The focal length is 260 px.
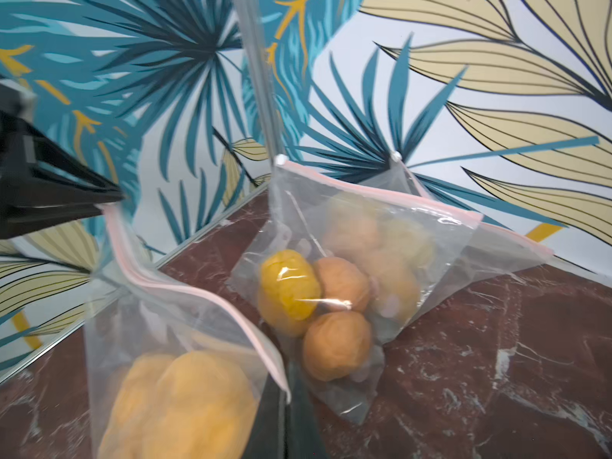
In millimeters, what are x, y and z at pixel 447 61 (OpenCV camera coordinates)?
(182, -204, 353)

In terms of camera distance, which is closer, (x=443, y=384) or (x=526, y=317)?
(x=443, y=384)

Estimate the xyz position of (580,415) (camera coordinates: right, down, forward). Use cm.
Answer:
(24.6, 15.8, 26.1)

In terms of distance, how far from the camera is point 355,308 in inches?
10.56

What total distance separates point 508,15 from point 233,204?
555mm

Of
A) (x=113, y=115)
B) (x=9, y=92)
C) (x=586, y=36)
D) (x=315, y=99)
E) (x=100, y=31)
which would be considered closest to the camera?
(x=9, y=92)

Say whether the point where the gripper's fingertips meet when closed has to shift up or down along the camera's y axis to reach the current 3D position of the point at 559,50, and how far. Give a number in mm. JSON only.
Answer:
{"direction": "up", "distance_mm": 223}

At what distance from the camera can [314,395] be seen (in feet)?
0.94

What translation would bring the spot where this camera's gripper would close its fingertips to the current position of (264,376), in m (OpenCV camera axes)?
(-0.019, 0.038, 0.070)

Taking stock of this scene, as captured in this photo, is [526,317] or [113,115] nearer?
[526,317]

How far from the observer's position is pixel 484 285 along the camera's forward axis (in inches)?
14.25

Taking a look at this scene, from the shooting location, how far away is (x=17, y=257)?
352mm

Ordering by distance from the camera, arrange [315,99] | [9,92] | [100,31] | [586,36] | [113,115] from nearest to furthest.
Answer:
[9,92] < [586,36] < [100,31] < [113,115] < [315,99]

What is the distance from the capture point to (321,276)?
0.29 meters

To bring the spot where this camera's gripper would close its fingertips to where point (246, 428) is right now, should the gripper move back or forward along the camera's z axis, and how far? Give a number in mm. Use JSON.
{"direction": "forward", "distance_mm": 47}

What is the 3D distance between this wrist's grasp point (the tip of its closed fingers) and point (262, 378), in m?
0.08

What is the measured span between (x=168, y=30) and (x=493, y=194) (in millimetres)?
564

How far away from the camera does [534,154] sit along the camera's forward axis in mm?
352

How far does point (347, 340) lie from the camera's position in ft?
0.81

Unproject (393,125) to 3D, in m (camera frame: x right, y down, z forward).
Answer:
(0.143, -0.162, 0.445)

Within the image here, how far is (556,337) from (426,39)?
36.4cm

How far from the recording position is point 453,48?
1.122 ft

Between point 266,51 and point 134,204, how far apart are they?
39.1 cm

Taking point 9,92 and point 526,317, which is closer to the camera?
point 9,92

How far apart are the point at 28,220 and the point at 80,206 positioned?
36 millimetres

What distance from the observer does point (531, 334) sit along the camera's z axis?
31.4cm

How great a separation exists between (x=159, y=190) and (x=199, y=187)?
8.6cm
